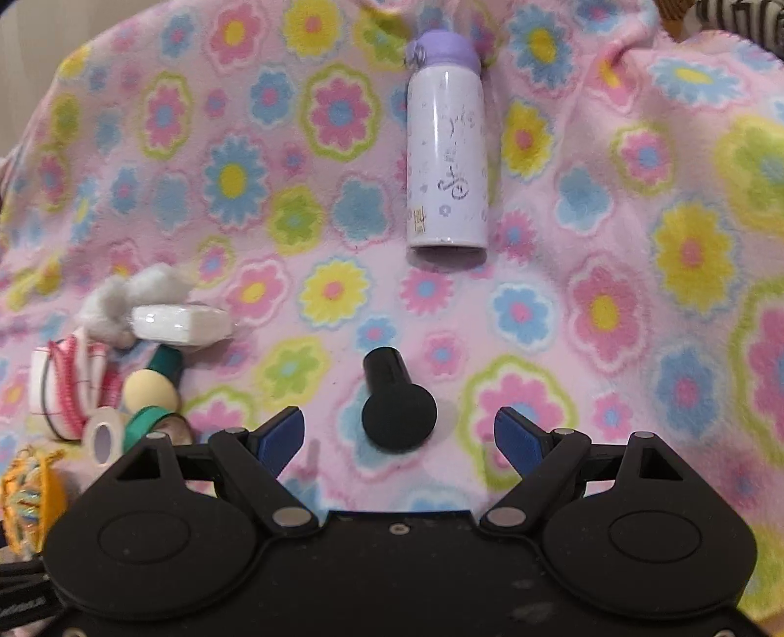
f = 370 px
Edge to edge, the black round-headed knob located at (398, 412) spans 1.3 inches.
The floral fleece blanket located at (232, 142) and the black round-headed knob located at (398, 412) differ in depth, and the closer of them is the black round-headed knob.
